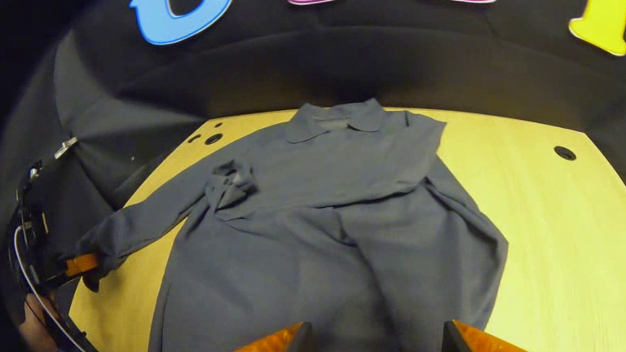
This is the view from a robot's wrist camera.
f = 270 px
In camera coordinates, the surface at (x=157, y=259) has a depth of 15 in.
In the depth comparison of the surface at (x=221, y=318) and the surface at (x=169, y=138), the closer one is the surface at (x=221, y=318).
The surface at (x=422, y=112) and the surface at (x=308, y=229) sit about 17 in from each other.
